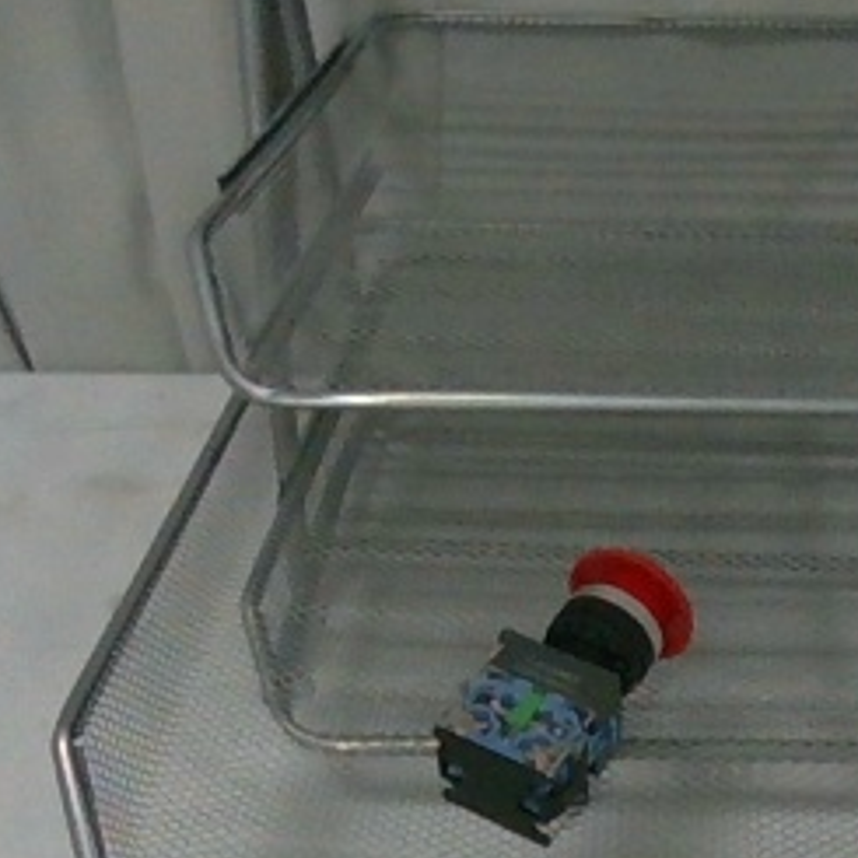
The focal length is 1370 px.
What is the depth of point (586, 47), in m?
0.637
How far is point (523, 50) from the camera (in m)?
0.656
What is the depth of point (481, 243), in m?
0.502
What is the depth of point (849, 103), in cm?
64.3
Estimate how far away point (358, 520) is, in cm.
60.6
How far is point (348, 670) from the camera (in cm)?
55.2
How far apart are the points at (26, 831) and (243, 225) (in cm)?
21.7
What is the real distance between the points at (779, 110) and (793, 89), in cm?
1.3
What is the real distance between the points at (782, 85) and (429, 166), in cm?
17.1
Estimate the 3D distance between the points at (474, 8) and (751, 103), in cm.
14.2
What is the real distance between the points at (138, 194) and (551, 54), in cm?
21.1
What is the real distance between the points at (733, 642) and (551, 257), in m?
0.154
